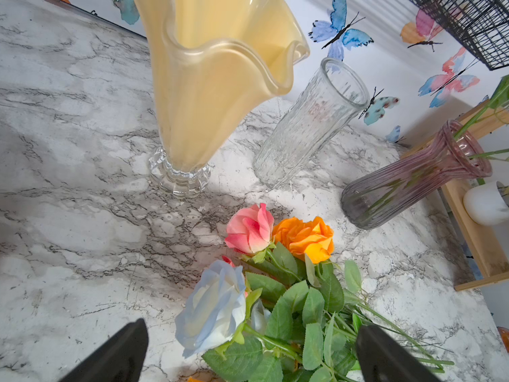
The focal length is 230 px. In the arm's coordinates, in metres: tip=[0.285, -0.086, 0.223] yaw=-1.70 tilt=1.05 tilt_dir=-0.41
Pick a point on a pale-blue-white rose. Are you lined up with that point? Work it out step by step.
Pale-blue-white rose: pixel (211, 305)
Spot straight below the gripper: (191, 338)
Offset right in the image ≈ 0.013 m
Offset up in the image ≈ 0.024 m
Image right, in the arm's axes = (cos(yaw), sin(yaw)) = (cos(-1.70), sin(-1.70)) = (-0.129, -0.992)
Image up, in the arm's axes = (-sin(yaw), cos(yaw)) = (0.992, -0.129)
Move = offset right * image right + offset up * image up = 0.013 * (-0.129, -0.992) + 0.024 * (0.992, -0.129) = (0.022, -0.016) m
Goal = tip + move = (0.285, -0.086) + (0.022, -0.016) = (0.307, -0.102) m
Distance to move = sqrt(0.022^2 + (-0.016)^2) = 0.027 m
Lined up (within 0.02 m)? 0.027 >= 0.02, so no
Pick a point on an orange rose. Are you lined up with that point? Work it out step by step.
Orange rose: pixel (306, 237)
Spot straight below the gripper: (191, 338)
Offset right in the image ≈ 0.133 m
Offset up in the image ≈ 0.105 m
Image right, in the arm's axes = (cos(yaw), sin(yaw)) = (cos(-1.70), sin(-1.70)) = (-0.129, -0.992)
Image up, in the arm's axes = (-sin(yaw), cos(yaw)) = (0.992, -0.129)
Move = offset right * image right + offset up * image up = 0.133 * (-0.129, -0.992) + 0.105 * (0.992, -0.129) = (0.087, -0.145) m
Goal = tip + move = (0.285, -0.086) + (0.087, -0.145) = (0.372, -0.231) m
Distance to move = sqrt(0.087^2 + (-0.145)^2) = 0.169 m
Lined up (within 0.02 m)? 0.169 >= 0.02, so no
